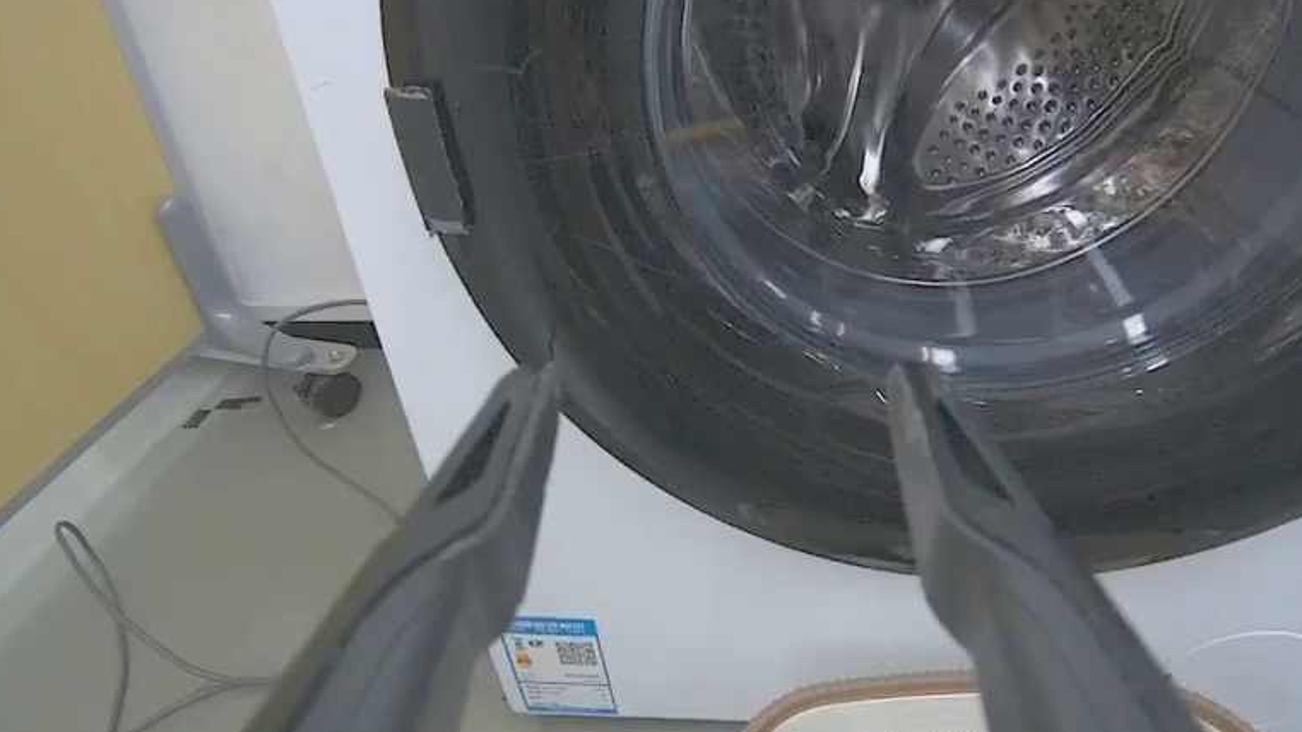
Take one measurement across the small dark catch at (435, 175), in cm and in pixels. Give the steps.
Physical size: about 6.0 cm
Endpoints: (407, 84), (454, 234)
Size in pixels = sqrt((454 - 407)^2 + (234 - 84)^2) = 157 px
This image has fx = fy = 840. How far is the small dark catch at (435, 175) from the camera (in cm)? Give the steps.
Depth = focal length * physical size / size in pixels = 840 * 6.0 / 157 = 32.1 cm
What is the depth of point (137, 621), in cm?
75.6
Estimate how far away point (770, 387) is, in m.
0.407
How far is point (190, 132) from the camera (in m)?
0.946
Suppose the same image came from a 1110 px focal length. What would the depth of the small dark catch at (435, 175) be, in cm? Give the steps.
Depth = focal length * physical size / size in pixels = 1110 * 6.0 / 157 = 42.4 cm
